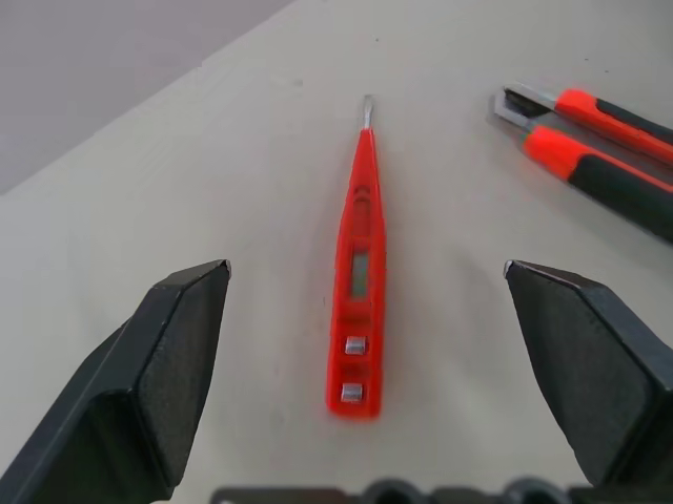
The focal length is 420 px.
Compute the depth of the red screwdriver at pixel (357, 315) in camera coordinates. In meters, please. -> 0.134 m
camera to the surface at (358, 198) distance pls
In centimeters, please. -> 14.9 cm
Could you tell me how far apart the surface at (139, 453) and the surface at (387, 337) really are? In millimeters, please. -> 90 mm
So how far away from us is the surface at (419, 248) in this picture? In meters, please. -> 0.148 m
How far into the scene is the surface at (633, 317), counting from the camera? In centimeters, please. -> 6.8 cm
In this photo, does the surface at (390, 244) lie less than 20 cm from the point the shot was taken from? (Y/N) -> Y
